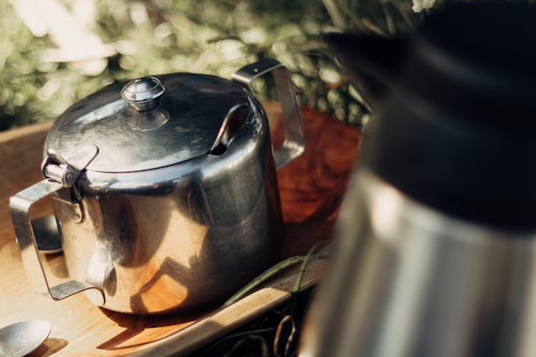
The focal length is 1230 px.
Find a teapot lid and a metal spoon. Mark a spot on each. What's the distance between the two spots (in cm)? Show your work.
Teapot lid: at (146, 122), depth ~ 55.6 cm
Metal spoon: at (7, 342), depth ~ 56.5 cm
Difference in the image plane ~ 12.0 cm
Depth difference = 56.5 - 55.6 = 0.9 cm
Straight-line distance = sqrt(difference in the image plane**2 + depth difference**2) = sqrt(12.0**2 + 0.9**2) = 12.0 cm
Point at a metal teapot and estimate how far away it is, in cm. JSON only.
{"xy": [165, 190], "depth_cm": 53.2}
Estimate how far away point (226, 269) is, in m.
0.57
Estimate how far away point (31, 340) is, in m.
0.57
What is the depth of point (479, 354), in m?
0.37
